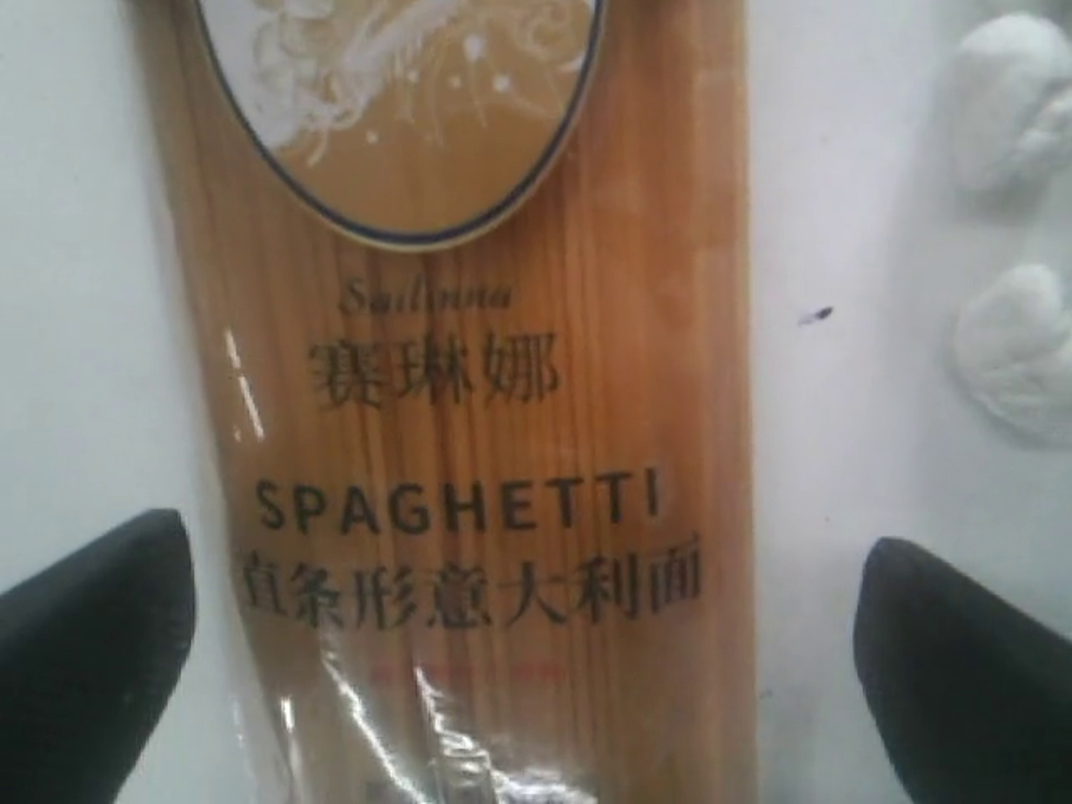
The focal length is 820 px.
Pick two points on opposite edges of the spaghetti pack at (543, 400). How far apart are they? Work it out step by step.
Actual size ~ 8.3 cm
Endpoints: (208, 405), (747, 397)
Size in the image = sqrt((747 - 208)**2 + (405 - 397)**2) = 539 px
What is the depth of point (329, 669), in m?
0.13
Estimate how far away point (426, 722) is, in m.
0.12
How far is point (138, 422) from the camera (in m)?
0.15
